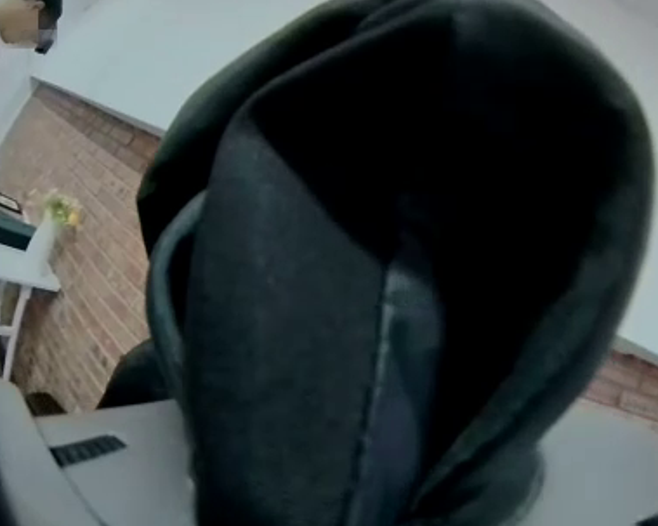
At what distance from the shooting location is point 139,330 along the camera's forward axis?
698 millimetres

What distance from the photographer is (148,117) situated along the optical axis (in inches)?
27.17

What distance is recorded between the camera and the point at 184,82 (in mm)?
687

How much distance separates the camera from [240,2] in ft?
2.490
